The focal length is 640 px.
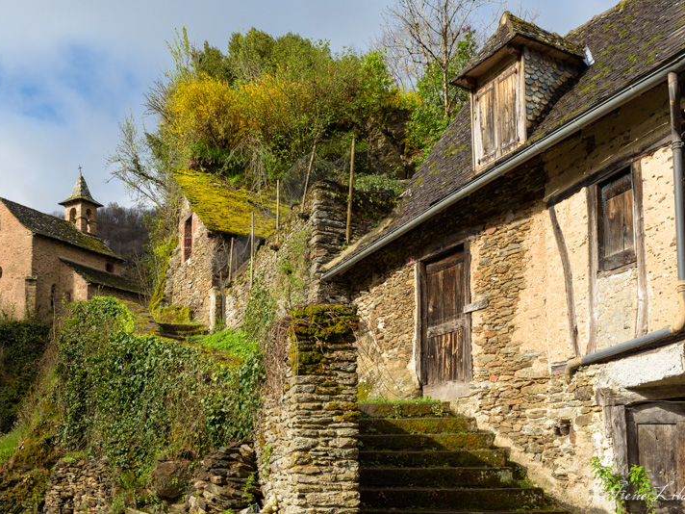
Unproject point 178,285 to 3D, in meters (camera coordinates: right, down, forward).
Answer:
(-5.26, 0.91, 20.51)

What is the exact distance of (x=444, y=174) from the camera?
10.7 metres

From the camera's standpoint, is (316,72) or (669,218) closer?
(669,218)

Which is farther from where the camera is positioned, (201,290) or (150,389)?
(201,290)

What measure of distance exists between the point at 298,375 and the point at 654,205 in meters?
4.00

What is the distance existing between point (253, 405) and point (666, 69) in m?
6.11

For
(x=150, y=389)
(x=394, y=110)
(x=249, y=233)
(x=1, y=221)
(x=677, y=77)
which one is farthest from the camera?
(x=1, y=221)

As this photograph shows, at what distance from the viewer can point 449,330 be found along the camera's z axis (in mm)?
9927

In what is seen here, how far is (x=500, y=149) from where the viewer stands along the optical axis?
29.6 ft

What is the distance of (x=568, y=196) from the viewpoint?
7820 mm

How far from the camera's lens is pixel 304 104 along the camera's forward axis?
68.2ft

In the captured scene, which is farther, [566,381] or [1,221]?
[1,221]

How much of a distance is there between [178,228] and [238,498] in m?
14.9

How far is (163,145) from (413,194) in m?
16.7

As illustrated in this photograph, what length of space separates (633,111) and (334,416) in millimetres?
4583

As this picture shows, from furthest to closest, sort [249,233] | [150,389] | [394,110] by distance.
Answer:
[394,110], [249,233], [150,389]

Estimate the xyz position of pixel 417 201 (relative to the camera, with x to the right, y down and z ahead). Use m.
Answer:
(1.28, -0.95, 11.09)

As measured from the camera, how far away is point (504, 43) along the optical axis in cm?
879

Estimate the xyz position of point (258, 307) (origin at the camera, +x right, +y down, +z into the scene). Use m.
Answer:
(-1.86, 1.11, 14.14)

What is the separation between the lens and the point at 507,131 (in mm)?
8953

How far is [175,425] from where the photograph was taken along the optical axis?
9.96m

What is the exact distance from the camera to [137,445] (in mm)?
11083

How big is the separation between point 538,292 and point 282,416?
11.8ft
